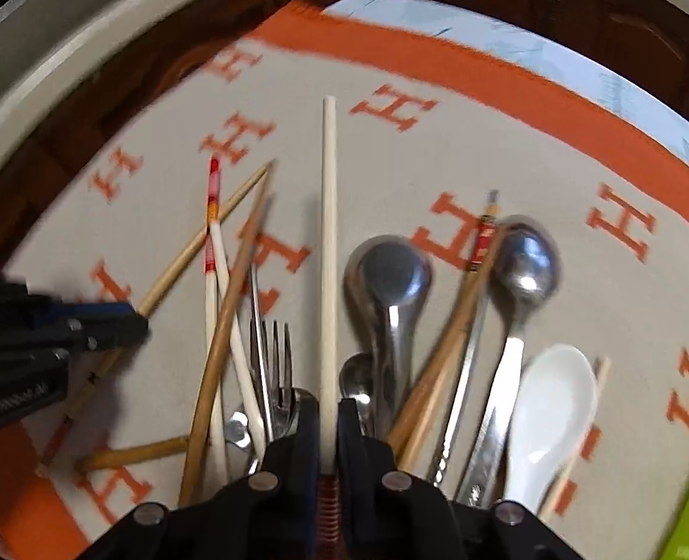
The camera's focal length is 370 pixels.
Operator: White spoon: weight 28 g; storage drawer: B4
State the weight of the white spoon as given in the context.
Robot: 28 g
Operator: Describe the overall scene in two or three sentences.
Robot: A collection of utensils, including metal spoons and various sticks that look like chopsticks, is laid out on a pale cloth with orange H-shaped motifs and an orange border. Black gripper parts reach in from the bottom and left edges, and a pale stick stands out in the middle of the view.
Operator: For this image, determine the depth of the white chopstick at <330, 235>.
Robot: 146 mm
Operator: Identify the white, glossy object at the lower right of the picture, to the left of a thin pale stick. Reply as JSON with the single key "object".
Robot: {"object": "white spoon"}
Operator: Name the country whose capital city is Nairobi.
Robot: Kenya
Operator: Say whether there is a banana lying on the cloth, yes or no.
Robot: No, there isn't.
